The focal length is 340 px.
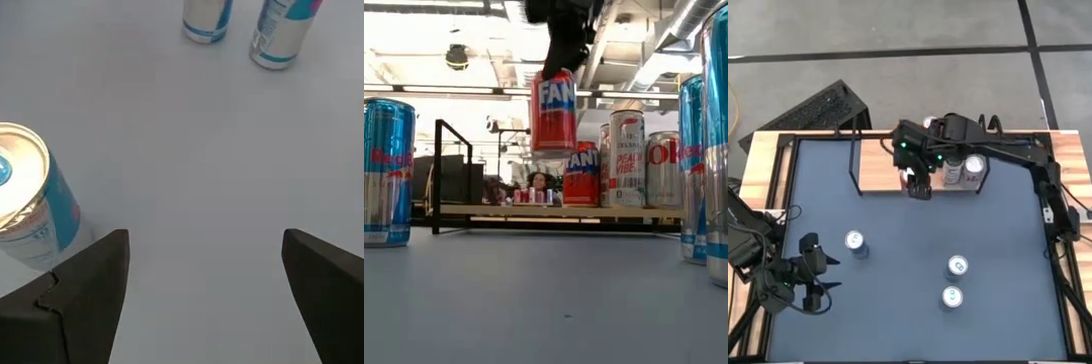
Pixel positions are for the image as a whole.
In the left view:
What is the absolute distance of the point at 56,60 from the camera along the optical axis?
0.350 m

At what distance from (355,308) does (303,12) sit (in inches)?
11.94

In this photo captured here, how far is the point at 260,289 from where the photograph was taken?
261 millimetres

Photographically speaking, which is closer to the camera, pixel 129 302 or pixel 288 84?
pixel 129 302

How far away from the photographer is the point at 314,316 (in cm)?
8.7

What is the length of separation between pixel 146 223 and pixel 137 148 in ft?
0.242

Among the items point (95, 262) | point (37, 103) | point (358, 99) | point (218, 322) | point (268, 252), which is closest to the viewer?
point (95, 262)

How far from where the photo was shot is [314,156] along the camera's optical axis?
327mm

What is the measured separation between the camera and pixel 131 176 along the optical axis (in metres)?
0.297

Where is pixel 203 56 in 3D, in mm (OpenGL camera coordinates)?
(24, 139, -375)

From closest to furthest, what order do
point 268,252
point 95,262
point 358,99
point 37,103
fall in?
point 95,262, point 268,252, point 37,103, point 358,99

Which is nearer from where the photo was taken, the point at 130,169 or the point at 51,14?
the point at 130,169

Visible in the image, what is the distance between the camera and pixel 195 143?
1.051 feet

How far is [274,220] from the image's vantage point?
29.0 centimetres

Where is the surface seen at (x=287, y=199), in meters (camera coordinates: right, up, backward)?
(0.094, -0.016, -0.301)

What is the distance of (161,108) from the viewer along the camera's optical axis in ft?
1.102

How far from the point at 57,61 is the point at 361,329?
0.363m

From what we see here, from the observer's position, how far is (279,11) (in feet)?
1.015

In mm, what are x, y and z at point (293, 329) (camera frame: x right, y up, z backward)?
(83, -110, -249)

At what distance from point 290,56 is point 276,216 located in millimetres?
173

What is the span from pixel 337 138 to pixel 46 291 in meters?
0.337

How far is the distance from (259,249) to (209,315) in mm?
68

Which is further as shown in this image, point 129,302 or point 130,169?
point 130,169
